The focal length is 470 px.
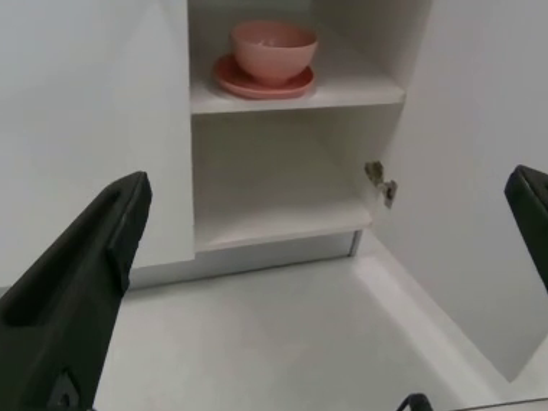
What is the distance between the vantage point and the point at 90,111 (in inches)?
24.86

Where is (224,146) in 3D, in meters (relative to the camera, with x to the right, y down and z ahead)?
(-0.106, -0.127, 1.028)

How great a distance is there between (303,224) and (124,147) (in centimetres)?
35.6

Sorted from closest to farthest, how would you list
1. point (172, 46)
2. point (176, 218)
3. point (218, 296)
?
point (172, 46) < point (176, 218) < point (218, 296)

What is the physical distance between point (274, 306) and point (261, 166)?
294 mm

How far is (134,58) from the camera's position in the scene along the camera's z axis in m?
0.609

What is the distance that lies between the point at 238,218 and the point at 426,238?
33.8 cm

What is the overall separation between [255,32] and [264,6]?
13.79 inches

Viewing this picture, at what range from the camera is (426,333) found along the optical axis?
86.9cm

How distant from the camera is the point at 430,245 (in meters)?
0.795

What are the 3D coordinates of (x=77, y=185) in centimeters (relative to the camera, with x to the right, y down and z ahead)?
(-27.9, -2.8, 68.6)

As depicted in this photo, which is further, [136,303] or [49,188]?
[136,303]

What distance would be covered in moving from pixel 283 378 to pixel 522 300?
0.392m

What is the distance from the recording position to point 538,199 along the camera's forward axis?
0.107m

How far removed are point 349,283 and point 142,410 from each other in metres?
0.447

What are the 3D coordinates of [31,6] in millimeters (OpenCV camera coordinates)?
(-274, -225, 549)

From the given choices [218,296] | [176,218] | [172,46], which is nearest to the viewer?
[172,46]

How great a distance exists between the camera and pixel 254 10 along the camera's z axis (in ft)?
3.453

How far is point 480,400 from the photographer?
0.772 metres

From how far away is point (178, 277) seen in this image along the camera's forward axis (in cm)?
90.7

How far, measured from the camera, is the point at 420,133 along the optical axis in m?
0.763

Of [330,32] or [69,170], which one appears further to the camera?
[330,32]

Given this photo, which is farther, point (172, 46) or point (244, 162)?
point (244, 162)
